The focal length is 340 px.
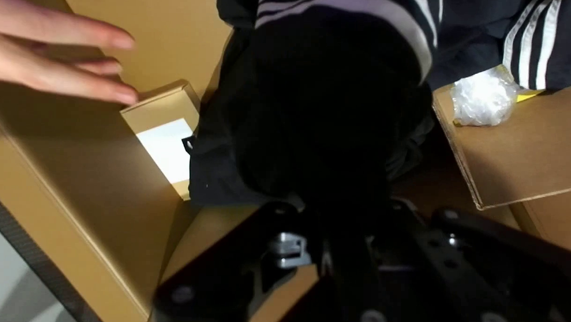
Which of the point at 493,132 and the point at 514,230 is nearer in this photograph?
the point at 514,230

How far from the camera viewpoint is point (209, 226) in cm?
66.9

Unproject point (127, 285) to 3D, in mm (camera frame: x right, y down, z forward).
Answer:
(-259, 204, 568)

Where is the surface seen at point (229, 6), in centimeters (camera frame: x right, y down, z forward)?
(-8.1, -22.3, 49.8)

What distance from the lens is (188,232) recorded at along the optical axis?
69.2 centimetres

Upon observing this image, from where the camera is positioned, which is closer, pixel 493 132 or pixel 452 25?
pixel 452 25

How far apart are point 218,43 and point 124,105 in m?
0.235

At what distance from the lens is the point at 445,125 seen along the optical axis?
378 millimetres

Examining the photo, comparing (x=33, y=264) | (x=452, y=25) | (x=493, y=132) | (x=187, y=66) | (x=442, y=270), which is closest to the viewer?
(x=442, y=270)

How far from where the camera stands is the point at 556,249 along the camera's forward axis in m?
0.102

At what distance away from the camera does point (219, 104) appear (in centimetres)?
53.8

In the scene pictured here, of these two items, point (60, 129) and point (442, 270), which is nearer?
point (442, 270)

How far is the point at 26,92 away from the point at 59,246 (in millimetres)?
236

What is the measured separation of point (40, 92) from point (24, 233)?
4.478 ft

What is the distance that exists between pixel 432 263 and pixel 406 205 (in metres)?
0.041

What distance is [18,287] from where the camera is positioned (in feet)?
5.173

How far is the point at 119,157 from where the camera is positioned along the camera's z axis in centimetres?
63.0

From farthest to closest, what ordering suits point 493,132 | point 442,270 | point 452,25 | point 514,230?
point 493,132, point 452,25, point 514,230, point 442,270

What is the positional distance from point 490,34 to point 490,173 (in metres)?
0.187

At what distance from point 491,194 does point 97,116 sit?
2.070 feet

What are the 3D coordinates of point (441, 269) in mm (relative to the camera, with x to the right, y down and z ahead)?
(40, 27, 87)

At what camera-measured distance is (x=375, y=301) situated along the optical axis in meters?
0.073

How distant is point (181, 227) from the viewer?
0.704 metres
